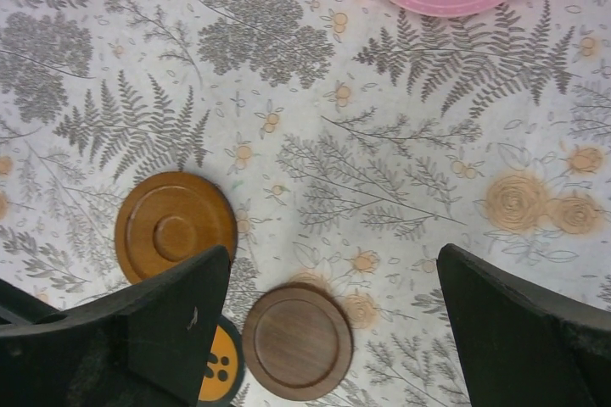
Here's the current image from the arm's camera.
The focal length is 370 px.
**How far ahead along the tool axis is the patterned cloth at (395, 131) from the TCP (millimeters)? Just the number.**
143

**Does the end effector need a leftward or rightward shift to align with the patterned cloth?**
right

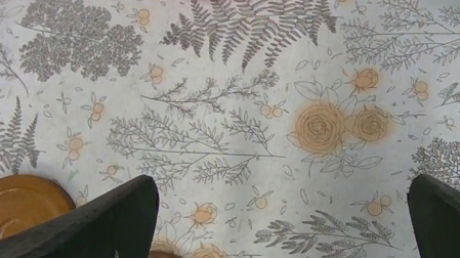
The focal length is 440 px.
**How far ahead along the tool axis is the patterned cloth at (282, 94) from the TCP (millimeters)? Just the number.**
182

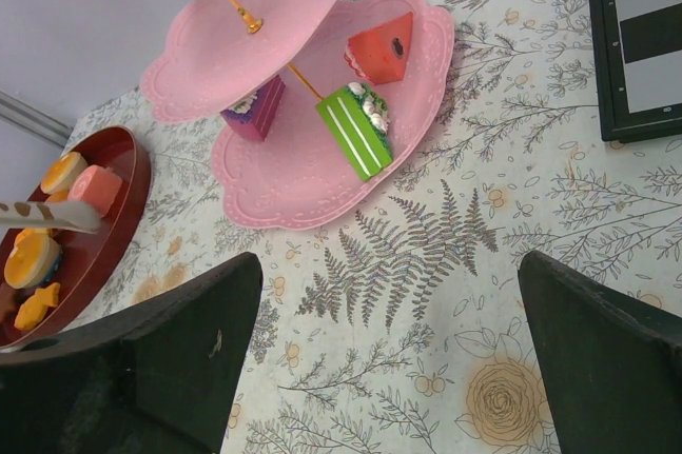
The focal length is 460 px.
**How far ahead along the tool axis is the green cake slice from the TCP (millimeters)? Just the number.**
194

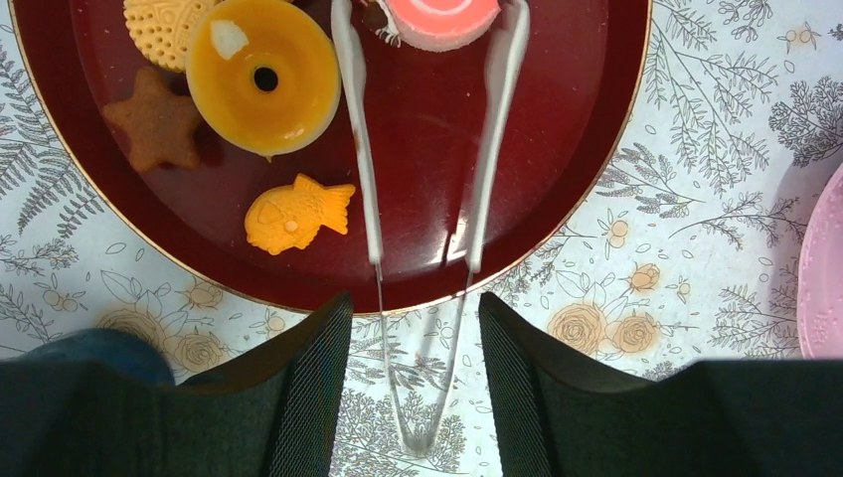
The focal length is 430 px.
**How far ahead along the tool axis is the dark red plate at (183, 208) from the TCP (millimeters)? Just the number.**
86

